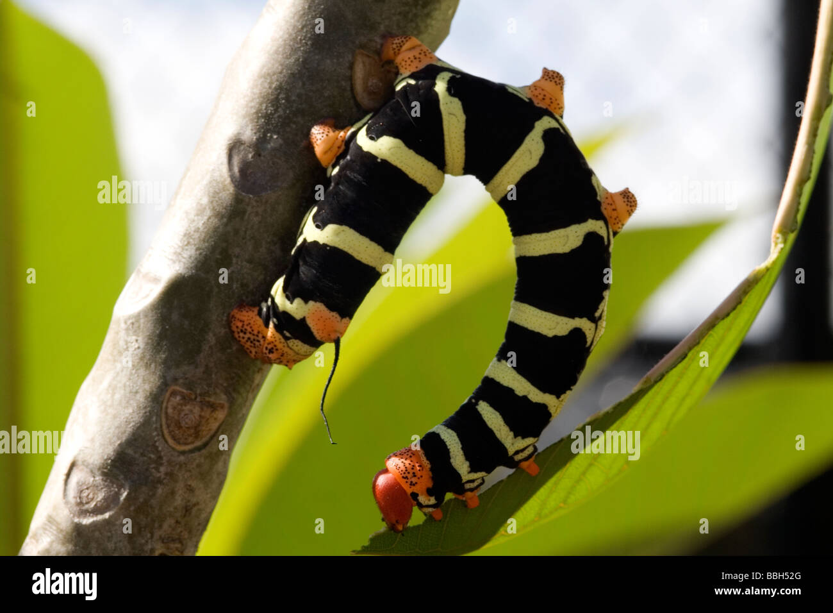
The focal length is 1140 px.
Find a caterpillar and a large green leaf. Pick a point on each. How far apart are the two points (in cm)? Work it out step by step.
Caterpillar: at (380, 222), depth ≈ 17.3 cm
Large green leaf: at (396, 392), depth ≈ 21.2 cm
Gap in the image plane ≈ 2.9 cm
Depth gap = 21.2 − 17.3 = 3.9 cm
Total distance = √(gap in the image plane² + depth gap²) = √(2.9² + 3.9²) = 4.9 cm
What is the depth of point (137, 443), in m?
0.158
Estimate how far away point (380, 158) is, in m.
0.171
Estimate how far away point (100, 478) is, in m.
0.159
